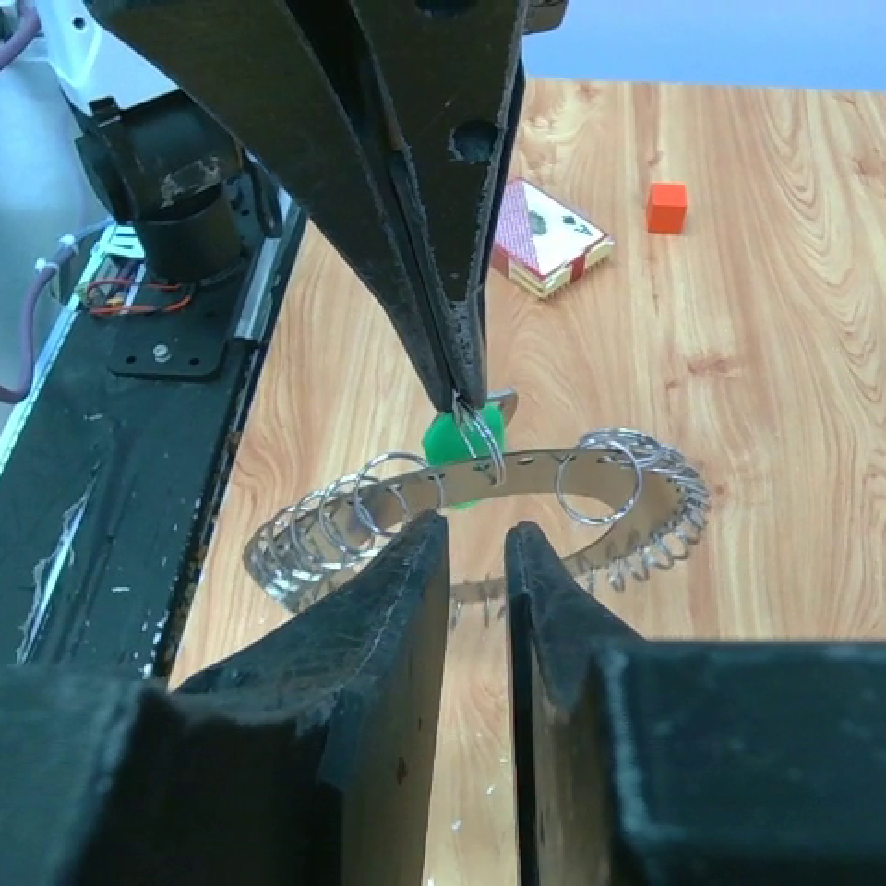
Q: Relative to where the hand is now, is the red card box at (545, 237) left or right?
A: right
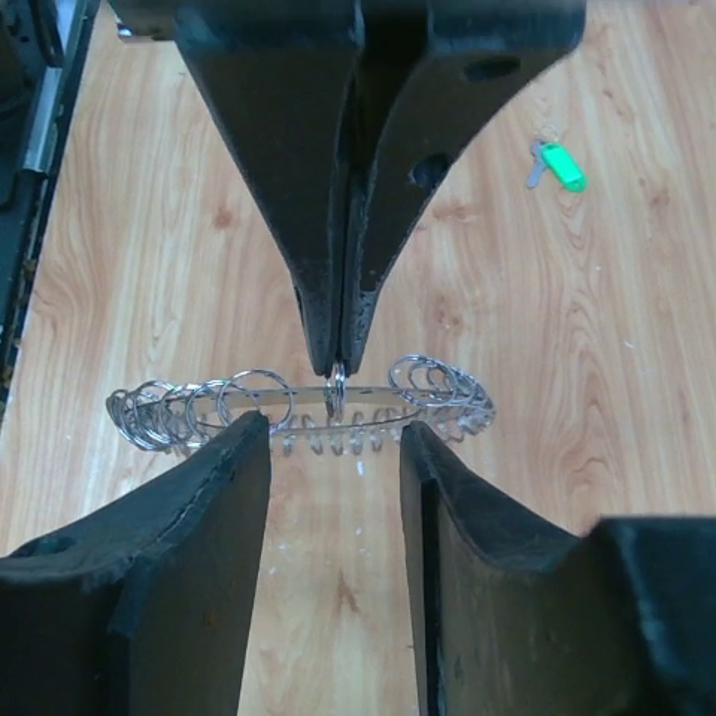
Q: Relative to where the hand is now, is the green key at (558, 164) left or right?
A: right
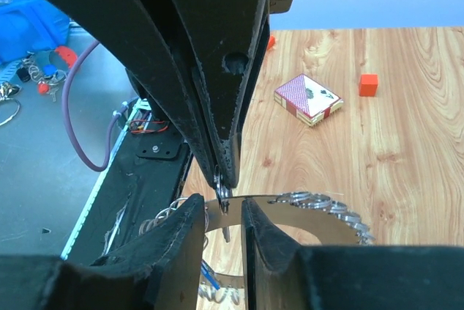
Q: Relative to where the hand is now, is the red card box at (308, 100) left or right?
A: right
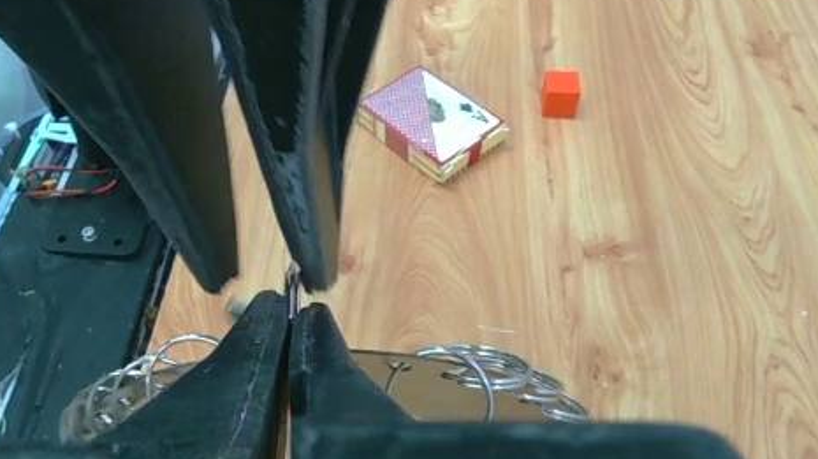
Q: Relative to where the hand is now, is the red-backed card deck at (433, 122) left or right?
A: right
